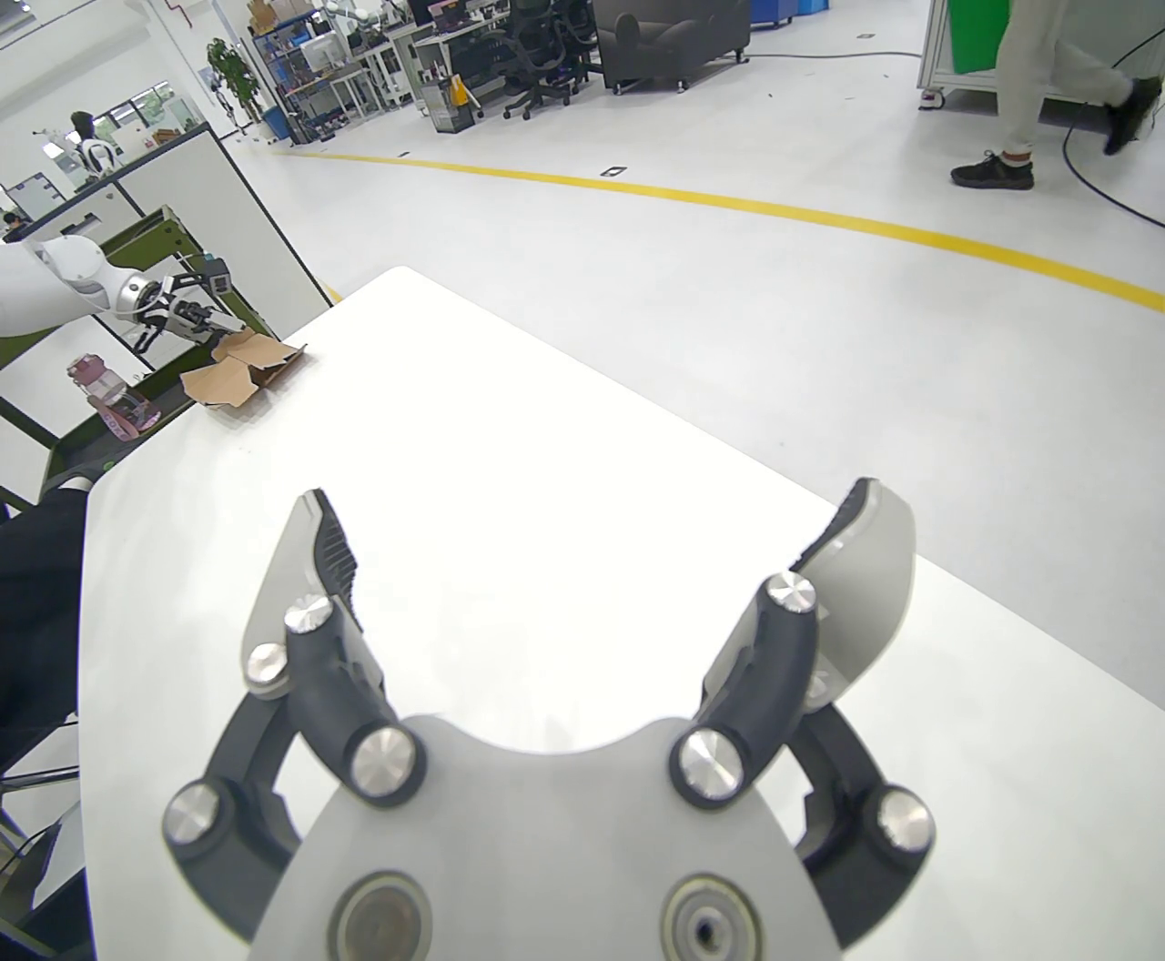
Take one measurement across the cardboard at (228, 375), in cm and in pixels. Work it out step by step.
Actual size ≈ 13.1 cm
Edge pixels: (198, 402), (272, 338)
Size in the image = √((272 - 198)² + (402 - 338)²) = 98 px
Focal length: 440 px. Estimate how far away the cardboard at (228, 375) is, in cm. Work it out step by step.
Distance = focal length × actual size / size in the image = 440 × 13.1 / 98 = 58.8 cm
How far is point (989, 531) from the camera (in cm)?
81.9
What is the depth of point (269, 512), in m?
0.45
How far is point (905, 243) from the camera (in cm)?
141.9
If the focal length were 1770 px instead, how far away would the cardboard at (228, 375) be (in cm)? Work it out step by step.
Distance = focal length × actual size / size in the image = 1770 × 13.1 / 98 = 236.6 cm
